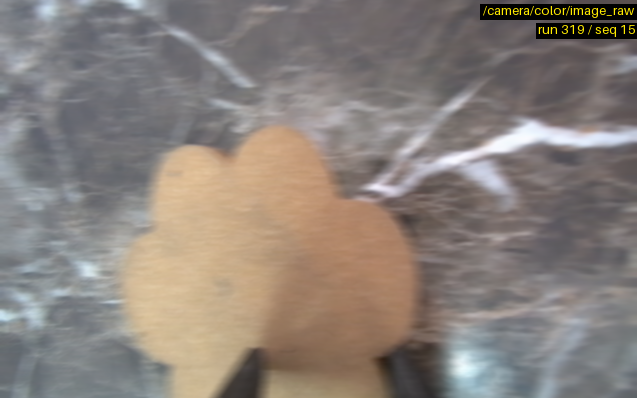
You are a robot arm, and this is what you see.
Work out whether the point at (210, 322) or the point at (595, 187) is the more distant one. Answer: the point at (210, 322)
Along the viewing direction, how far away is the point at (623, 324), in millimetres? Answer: 79 mm
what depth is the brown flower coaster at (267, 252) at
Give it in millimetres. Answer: 96 mm
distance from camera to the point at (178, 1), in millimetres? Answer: 105 mm
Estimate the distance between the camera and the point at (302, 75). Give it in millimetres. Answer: 96 mm
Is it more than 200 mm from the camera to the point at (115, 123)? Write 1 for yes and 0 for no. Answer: 0
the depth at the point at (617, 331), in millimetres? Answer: 80 mm
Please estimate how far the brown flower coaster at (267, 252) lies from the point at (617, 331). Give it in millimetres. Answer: 114 mm
